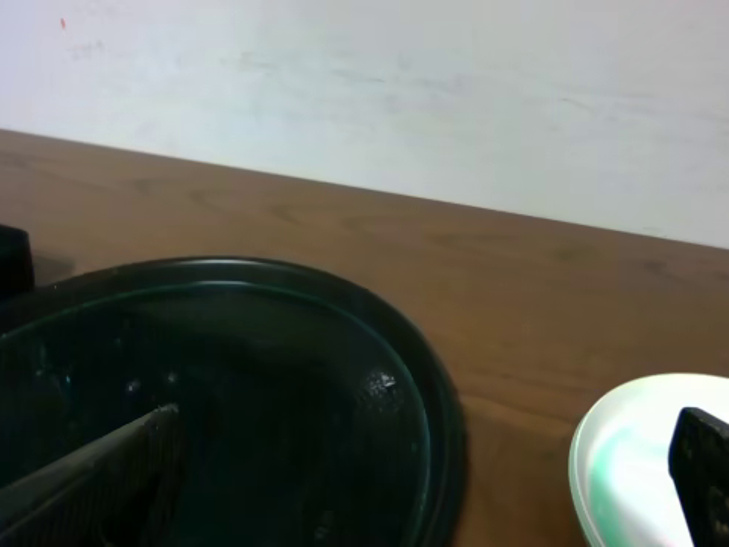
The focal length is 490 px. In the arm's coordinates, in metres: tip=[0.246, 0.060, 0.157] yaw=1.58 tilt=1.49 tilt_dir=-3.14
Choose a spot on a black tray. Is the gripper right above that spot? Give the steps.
Black tray: pixel (299, 374)
Where the gripper would land: below the image
Offset right in the image: about -0.077 m
Offset up in the image: about 0.195 m
Image right, in the arm's axes = (cos(yaw), sin(yaw)) = (cos(1.58), sin(1.58)) = (-0.009, 1.000)
Image up, in the arm's axes = (-sin(yaw), cos(yaw)) = (-1.000, -0.009)
Move = offset right * image right + offset up * image up = -0.077 * (-0.009, 1.000) + 0.195 * (-1.000, -0.009) = (-0.194, -0.079) m
Goal = tip + move = (0.246, 0.060) + (-0.194, -0.079) = (0.052, -0.019) m
Distance to move = sqrt((-0.194)^2 + (-0.079)^2) = 0.209 m
Lined up (within 0.02 m)? 0.209 >= 0.02, so no
